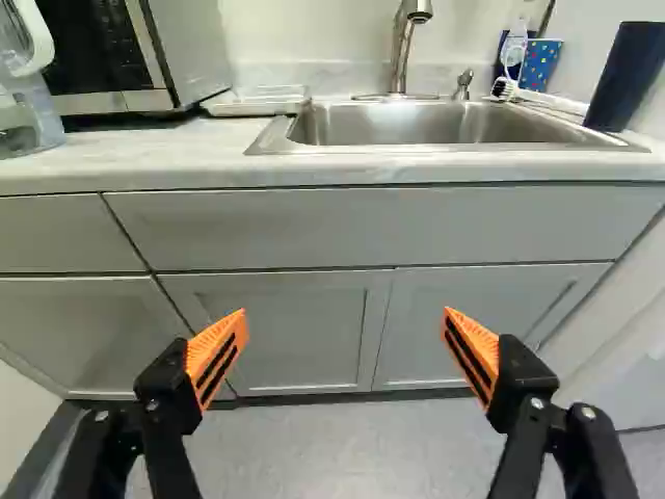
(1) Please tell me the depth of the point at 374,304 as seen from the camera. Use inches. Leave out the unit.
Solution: 21.0
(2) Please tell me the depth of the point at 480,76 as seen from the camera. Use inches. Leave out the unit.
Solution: 30.2
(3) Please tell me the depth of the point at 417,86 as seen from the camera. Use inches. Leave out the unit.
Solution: 30.7
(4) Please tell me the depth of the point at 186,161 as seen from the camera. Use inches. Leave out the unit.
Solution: 13.5
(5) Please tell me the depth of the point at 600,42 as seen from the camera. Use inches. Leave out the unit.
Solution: 20.4
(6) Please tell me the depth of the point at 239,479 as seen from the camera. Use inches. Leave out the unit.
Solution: 27.5
